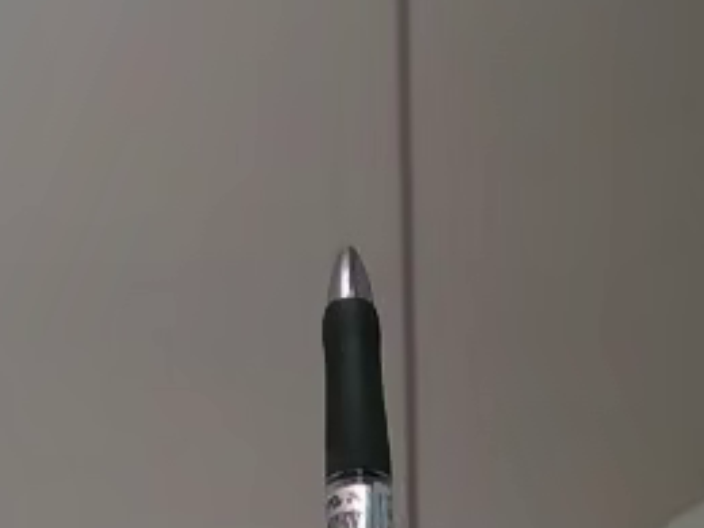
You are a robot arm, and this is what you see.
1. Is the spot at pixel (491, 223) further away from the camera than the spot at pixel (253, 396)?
Yes.
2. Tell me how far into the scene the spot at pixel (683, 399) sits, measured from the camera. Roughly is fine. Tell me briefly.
Maybe 755 mm.
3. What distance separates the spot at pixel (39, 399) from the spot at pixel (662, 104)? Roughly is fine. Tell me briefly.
About 452 mm.
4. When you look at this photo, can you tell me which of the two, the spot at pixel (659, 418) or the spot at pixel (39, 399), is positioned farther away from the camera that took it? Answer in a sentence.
The spot at pixel (659, 418) is farther.
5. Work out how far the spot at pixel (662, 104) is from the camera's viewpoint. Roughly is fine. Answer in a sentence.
I'd estimate 680 mm.
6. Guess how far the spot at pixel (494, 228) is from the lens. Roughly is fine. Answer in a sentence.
The spot at pixel (494, 228) sits about 576 mm away.
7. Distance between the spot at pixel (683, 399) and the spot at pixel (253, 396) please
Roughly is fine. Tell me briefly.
Close to 403 mm.
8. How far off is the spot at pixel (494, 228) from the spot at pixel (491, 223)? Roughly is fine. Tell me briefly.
Roughly 4 mm.
